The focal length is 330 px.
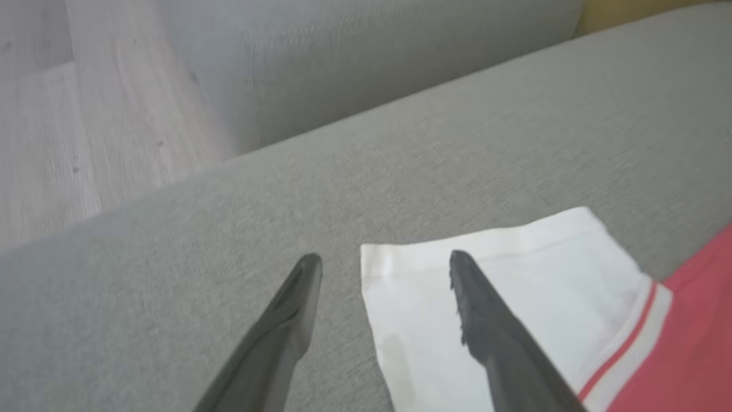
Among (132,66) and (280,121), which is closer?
(280,121)

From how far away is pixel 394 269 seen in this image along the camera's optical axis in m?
0.17

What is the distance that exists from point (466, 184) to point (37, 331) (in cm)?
24.4

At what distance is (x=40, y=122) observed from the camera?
698 mm

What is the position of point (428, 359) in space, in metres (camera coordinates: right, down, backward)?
(0.029, 0.071, -0.144)

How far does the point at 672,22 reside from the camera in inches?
13.09

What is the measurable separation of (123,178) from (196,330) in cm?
62.3

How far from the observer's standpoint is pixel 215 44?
36.2 cm

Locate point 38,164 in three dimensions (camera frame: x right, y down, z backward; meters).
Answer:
(-0.642, -0.081, -0.647)

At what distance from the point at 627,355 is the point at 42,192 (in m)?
0.88

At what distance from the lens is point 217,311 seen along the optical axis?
6.32 inches

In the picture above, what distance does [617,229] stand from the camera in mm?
180

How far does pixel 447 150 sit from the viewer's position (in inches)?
8.58

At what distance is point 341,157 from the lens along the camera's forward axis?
0.22 m

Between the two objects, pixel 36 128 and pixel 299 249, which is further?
pixel 36 128

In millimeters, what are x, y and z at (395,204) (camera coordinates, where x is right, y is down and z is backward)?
(18, -1, -193)

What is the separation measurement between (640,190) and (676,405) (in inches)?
4.97

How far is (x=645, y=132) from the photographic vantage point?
224mm

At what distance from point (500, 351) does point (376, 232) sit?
119 mm

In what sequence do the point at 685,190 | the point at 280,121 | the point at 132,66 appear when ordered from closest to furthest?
the point at 685,190 → the point at 280,121 → the point at 132,66

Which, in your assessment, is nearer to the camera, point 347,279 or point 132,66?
point 347,279

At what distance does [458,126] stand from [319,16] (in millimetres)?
208

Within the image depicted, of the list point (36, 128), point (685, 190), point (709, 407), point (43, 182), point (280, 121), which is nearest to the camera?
point (709, 407)
